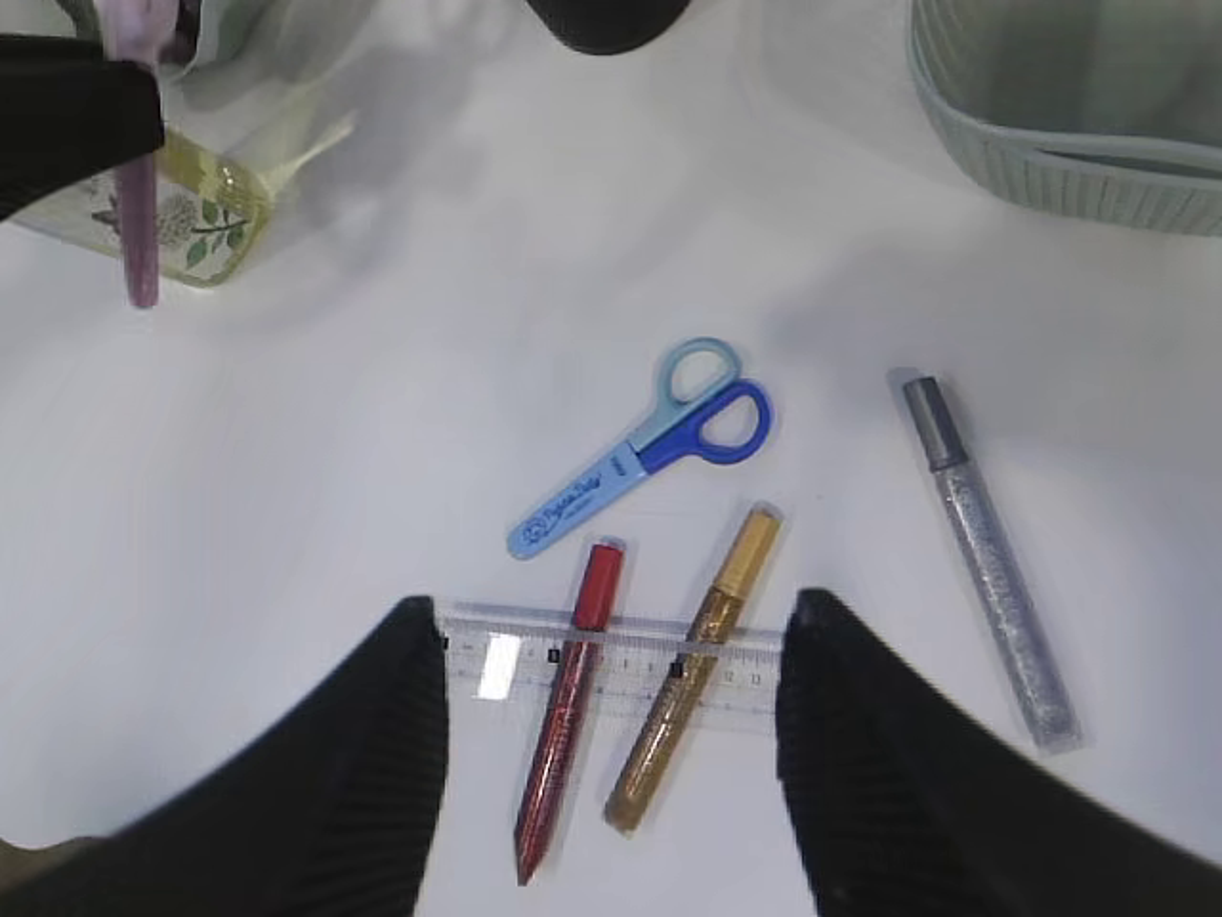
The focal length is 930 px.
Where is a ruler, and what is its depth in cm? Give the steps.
Position in the image: (503, 648)
Edge pixels: (600, 713), (609, 628)
Apparent span = sqrt((609 - 600)**2 + (713 - 628)**2) = 85 px
Real span ~ 3.4 cm
Distance from the camera = focal length * real span / apparent span = 930 * 3.4 / 85 = 37.2 cm
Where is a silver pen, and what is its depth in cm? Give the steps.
Position in the image: (990, 562)
Edge pixels: (919, 378), (1062, 749)
Apparent span = sqrt((1062 - 919)**2 + (749 - 378)**2) = 398 px
Real span ~ 12.9 cm
Distance from the camera = focal length * real span / apparent span = 930 * 12.9 / 398 = 30.1 cm
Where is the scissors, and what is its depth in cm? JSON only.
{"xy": [673, 434], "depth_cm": 37.1}
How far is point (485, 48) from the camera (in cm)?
44.2
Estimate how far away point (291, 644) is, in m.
0.43
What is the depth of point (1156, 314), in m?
0.32
